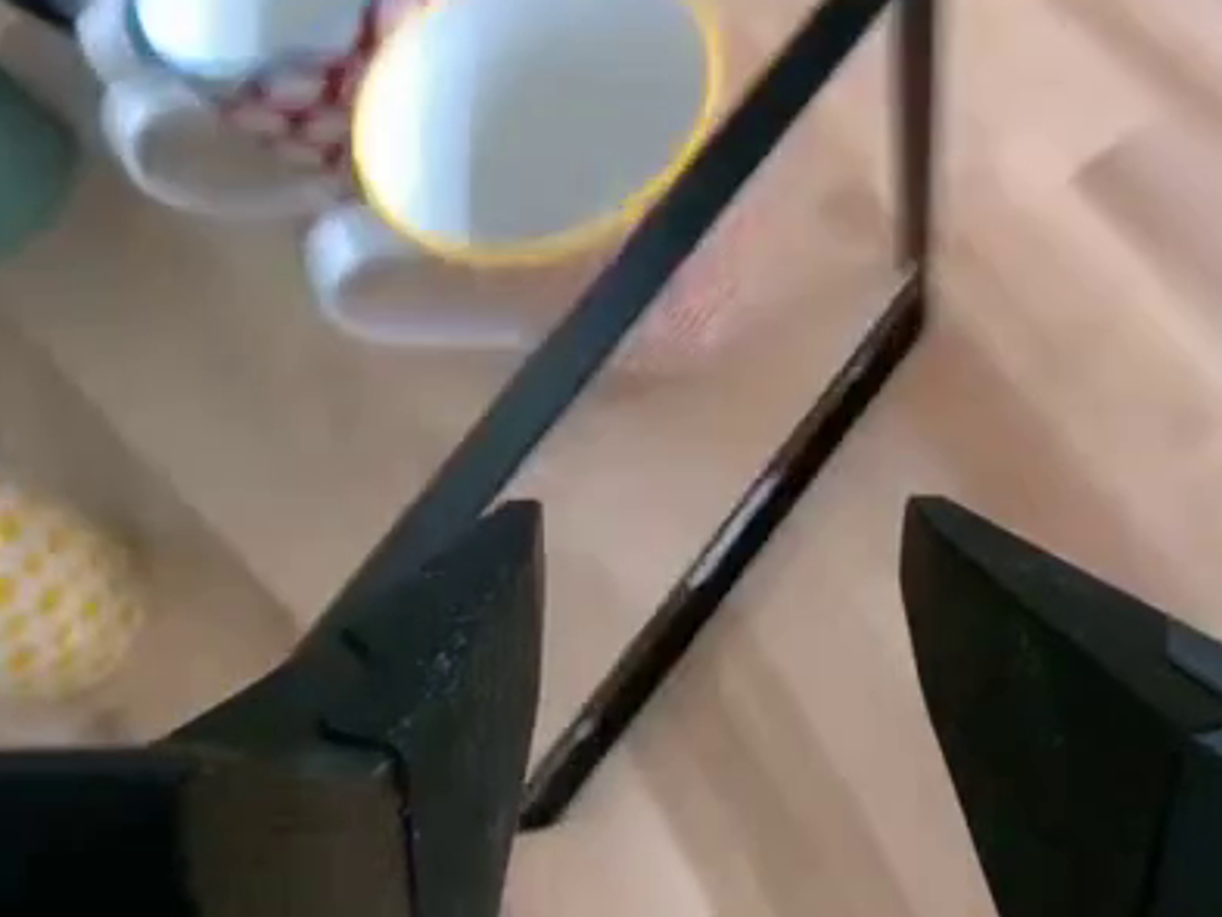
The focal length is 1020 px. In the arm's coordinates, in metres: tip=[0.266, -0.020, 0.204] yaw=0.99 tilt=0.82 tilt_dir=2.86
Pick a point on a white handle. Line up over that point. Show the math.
White handle: at (359, 253)
Going straight down, the gripper lands at: (896, 712)
Error right in the picture ≈ -0.100 m
Error up in the picture ≈ 0.091 m
Picture right, in the arm's axes = (cos(yaw), sin(yaw)) = (cos(0.99), sin(0.99)) = (0.549, 0.836)
Picture up, in the arm's axes = (-sin(yaw), cos(yaw)) = (-0.836, 0.549)
Move = error right × picture right + error up × picture up = -0.100 × (0.549, 0.836) + 0.091 × (-0.836, 0.549) = (-0.131, -0.034) m
Goal = tip + move = (0.266, -0.020) + (-0.131, -0.034) = (0.135, -0.054) m
Distance to move = √((-0.131)² + (-0.034)²) = 0.135 m
Lined up before moving (within 0.02 m)? 0.135 ≥ 0.02, so no
